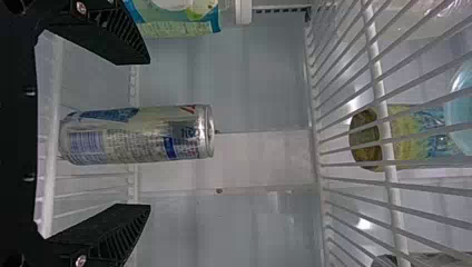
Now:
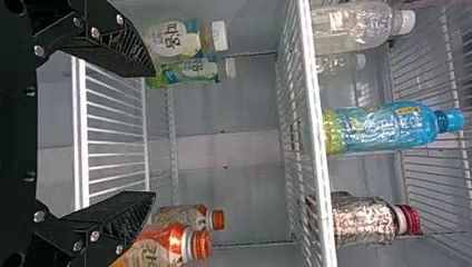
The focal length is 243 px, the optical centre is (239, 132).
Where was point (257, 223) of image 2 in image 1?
out of view
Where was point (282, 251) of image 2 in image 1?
out of view
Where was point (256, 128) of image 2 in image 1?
[273, 128]
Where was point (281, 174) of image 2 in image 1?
[312, 205]
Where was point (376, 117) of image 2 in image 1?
out of view
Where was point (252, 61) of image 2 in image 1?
[269, 23]
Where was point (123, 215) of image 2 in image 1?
on the gripper
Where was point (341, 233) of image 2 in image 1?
out of view
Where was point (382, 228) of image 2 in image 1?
out of view
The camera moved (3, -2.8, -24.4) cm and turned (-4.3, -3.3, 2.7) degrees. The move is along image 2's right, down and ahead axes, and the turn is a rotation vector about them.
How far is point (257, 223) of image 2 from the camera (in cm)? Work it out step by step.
In image 1: out of view, so can't triangulate
Depth by eye ≈ 59.8 cm
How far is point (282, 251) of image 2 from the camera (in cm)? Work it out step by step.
In image 1: out of view, so can't triangulate
Depth by eye ≈ 52.3 cm
